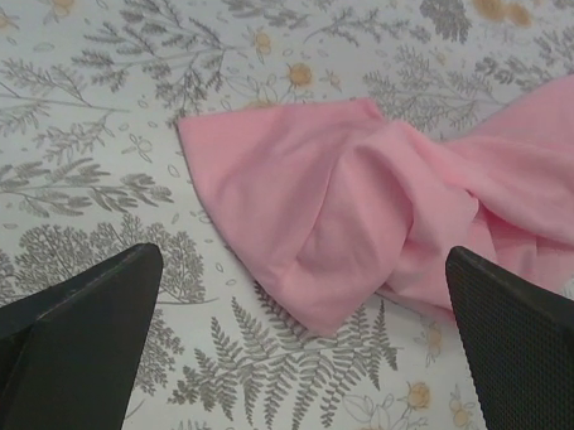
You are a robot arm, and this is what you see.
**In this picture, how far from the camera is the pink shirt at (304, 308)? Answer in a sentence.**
The pink shirt at (304, 308) is at a depth of 12.2 in.

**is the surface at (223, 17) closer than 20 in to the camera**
yes

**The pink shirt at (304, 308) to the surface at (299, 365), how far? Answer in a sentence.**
In the real scene, the pink shirt at (304, 308) and the surface at (299, 365) are separated by 1.6 in, point to point.

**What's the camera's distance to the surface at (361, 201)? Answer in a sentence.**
The estimated depth of the surface at (361, 201) from the camera is 11.4 in.

